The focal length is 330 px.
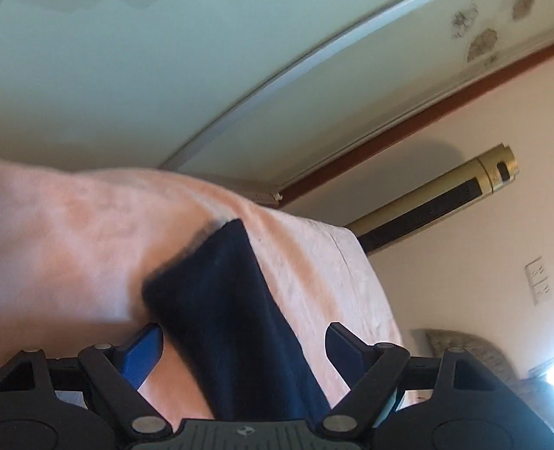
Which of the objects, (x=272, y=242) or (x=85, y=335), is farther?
(x=272, y=242)

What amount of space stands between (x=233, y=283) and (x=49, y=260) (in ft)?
0.369

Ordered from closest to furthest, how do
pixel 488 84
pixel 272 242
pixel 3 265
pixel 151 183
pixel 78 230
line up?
pixel 3 265
pixel 78 230
pixel 151 183
pixel 272 242
pixel 488 84

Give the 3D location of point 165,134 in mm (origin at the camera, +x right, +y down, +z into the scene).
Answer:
(-200, -168, 555)

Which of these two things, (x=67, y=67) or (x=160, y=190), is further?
(x=67, y=67)

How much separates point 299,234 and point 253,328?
5.62 inches

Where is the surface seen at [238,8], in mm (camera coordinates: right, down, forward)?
(-41, -275, 343)

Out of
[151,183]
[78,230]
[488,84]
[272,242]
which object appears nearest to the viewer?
[78,230]

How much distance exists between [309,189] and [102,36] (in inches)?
42.35

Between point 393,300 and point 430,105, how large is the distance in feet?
2.492

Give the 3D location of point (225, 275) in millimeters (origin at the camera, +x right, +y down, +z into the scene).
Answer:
(-31, 30, 192)

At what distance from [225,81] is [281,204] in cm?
89.1

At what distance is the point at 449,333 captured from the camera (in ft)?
3.557

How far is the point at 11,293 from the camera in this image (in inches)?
3.25

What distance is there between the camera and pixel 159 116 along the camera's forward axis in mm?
493

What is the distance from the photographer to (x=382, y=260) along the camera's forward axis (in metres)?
1.202

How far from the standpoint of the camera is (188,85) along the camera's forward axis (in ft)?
1.477

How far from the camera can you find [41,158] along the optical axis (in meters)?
0.410

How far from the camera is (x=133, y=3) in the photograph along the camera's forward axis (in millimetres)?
264

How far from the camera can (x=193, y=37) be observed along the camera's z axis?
36.0 centimetres

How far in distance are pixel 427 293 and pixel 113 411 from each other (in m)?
1.258

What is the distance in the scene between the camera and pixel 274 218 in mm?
281
